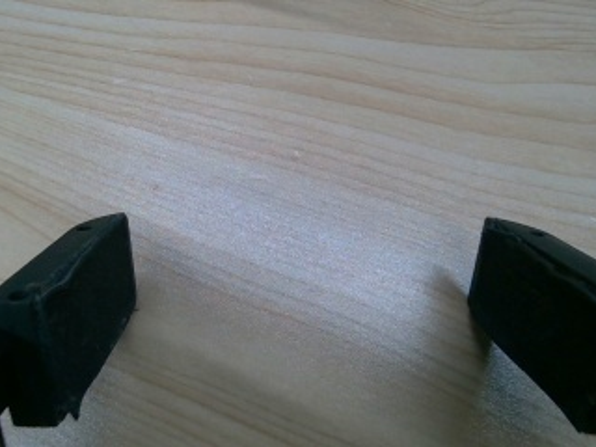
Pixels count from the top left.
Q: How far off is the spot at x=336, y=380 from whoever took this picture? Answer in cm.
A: That's 9.3 cm.
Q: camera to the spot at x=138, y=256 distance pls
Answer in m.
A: Looks like 0.103 m.
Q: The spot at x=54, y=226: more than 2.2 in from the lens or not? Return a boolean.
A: True
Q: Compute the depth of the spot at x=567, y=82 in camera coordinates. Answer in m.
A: Its depth is about 0.140 m.
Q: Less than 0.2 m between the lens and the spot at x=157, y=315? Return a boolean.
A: True
